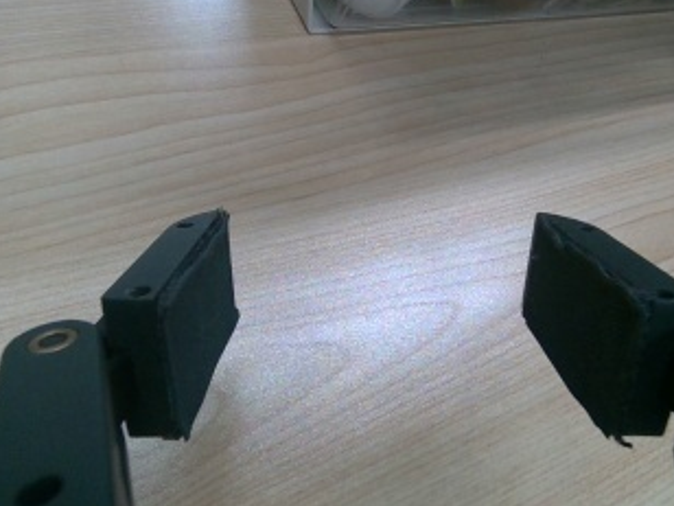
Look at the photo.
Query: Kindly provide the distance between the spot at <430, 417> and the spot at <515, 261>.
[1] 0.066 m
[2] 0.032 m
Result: [1] 0.066 m
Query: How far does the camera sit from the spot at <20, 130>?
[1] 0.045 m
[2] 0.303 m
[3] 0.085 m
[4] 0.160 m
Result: [4] 0.160 m
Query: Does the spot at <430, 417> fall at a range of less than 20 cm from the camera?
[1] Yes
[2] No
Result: [1] Yes
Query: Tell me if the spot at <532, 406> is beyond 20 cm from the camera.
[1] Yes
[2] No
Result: [2] No
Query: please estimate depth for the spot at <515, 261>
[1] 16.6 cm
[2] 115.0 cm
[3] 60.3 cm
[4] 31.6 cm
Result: [1] 16.6 cm
